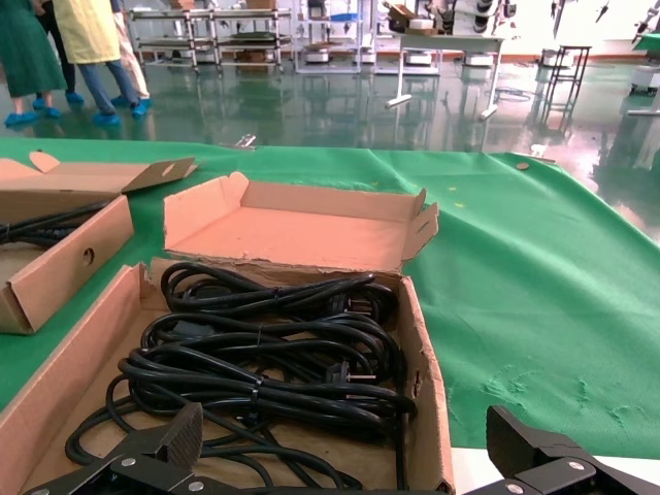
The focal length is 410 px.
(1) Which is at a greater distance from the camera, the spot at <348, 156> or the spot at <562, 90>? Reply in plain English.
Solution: Farther: the spot at <562, 90>
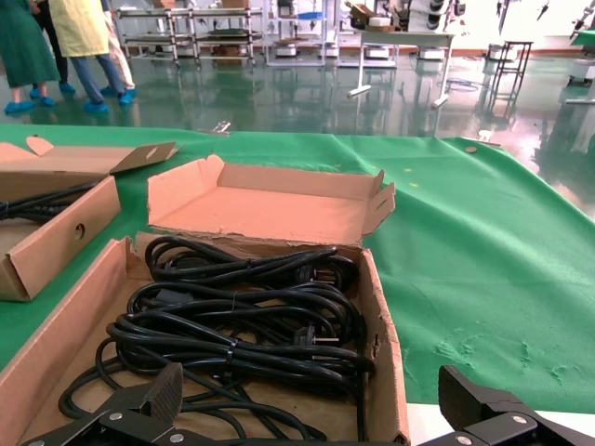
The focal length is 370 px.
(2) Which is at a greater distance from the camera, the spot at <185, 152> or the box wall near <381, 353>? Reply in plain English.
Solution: Farther: the spot at <185, 152>
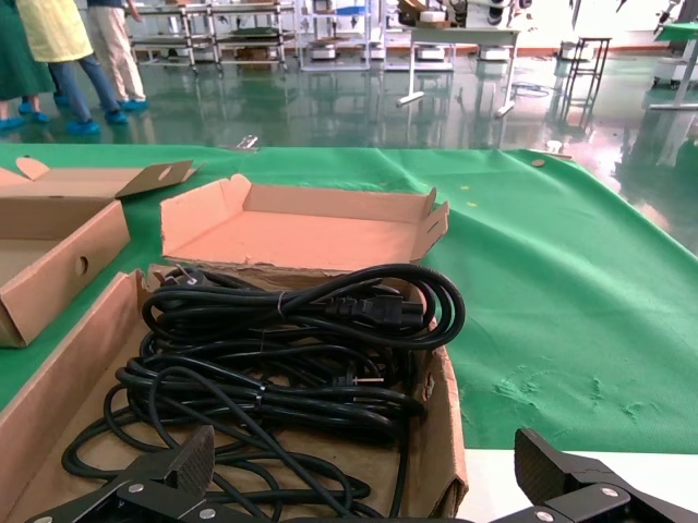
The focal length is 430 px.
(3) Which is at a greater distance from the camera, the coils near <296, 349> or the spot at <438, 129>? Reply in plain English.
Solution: Farther: the spot at <438, 129>
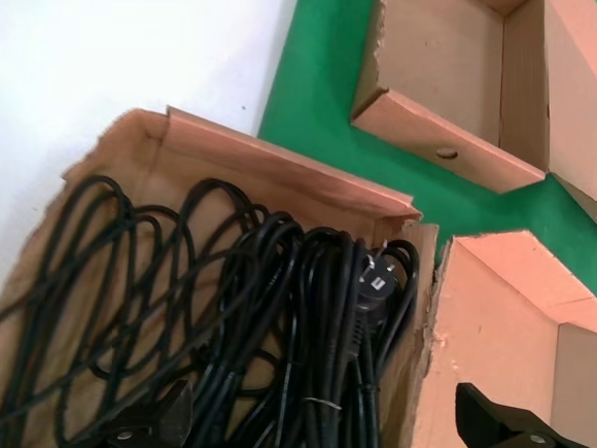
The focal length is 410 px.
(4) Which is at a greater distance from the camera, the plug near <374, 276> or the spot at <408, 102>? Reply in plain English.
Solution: Farther: the spot at <408, 102>
